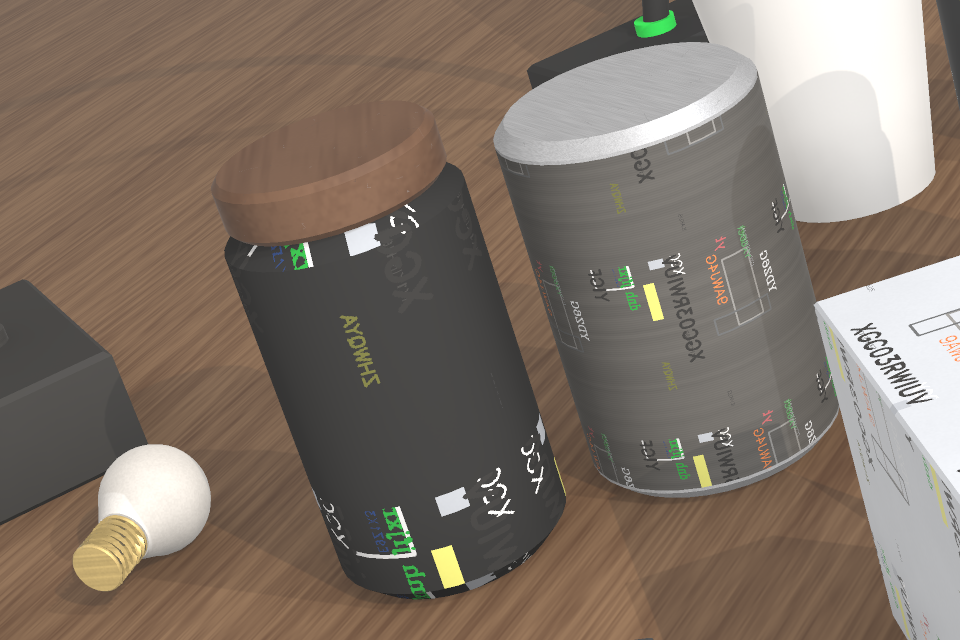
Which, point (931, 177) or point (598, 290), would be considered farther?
point (931, 177)

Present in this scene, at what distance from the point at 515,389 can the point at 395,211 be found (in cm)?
6.4

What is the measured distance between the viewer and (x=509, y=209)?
2.697 feet

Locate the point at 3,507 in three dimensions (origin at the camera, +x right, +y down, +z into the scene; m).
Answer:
(-0.160, 0.063, 0.691)

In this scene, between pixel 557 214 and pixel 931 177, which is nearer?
pixel 557 214

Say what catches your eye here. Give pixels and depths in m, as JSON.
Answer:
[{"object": "can", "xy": [670, 267], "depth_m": 0.540}, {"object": "jar", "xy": [390, 349], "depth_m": 0.529}]

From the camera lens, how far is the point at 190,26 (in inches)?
50.30

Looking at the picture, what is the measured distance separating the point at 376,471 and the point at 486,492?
1.20 inches

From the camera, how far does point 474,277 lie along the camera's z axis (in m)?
0.54

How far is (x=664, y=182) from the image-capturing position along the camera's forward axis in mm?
531

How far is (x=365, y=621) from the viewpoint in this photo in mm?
566

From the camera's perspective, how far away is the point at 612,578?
1.799 ft

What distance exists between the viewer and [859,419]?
0.45m

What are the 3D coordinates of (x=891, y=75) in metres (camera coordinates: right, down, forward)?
(0.138, -0.082, 0.692)

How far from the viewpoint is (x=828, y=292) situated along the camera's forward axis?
2.189 feet

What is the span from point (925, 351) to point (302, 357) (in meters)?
0.18

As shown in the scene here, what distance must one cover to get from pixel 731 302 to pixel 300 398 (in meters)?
0.12
